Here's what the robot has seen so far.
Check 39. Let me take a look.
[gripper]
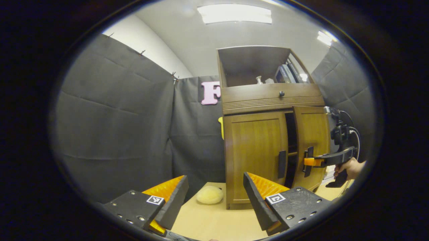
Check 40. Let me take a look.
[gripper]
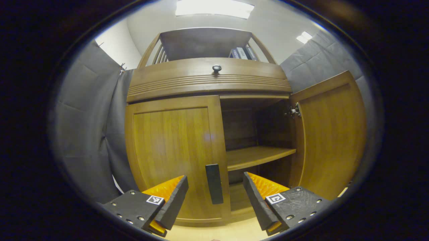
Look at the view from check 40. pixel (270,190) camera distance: 3 inches.
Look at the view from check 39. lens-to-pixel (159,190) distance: 3 inches.
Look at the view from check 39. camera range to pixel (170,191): 3 inches.
